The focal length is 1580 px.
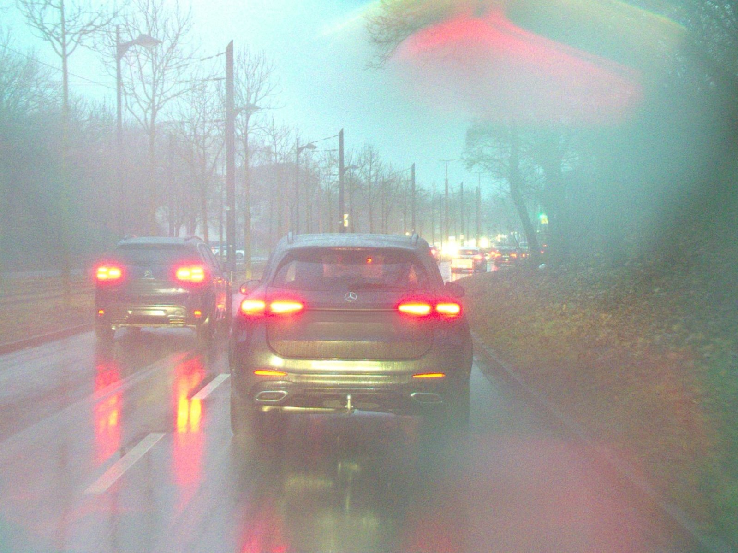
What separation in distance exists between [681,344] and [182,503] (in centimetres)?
718

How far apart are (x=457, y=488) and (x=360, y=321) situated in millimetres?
1356

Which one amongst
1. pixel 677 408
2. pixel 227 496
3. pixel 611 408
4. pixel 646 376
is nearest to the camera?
pixel 227 496

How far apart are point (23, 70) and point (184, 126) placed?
14.1m

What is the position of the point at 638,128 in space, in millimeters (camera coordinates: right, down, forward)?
(4587, -2502, 26901)

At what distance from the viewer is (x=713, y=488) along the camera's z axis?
8888mm

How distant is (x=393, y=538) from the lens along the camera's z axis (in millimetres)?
11140

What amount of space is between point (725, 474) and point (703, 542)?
1605 millimetres

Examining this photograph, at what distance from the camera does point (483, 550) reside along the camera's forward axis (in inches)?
434

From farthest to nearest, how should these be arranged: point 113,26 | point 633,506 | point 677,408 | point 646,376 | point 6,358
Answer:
1. point 113,26
2. point 6,358
3. point 646,376
4. point 677,408
5. point 633,506

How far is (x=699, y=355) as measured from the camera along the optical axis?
48.5 feet

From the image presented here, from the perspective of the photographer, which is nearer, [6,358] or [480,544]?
[480,544]

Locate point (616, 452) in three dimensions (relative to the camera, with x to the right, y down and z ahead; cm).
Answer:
(174, 123, 1111)

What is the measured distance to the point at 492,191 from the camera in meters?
11.2

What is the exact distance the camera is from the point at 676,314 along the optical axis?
18.6 metres

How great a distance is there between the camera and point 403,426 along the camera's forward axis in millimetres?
11250

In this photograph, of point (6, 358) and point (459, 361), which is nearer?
point (459, 361)

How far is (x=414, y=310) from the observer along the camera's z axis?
11.2 m

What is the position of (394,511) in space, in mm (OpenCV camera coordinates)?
(180, 1639, 11089)

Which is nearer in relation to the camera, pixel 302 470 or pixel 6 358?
pixel 302 470

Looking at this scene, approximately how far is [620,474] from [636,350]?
727 cm

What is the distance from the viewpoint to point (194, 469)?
36.4 feet

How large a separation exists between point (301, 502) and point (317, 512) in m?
0.19
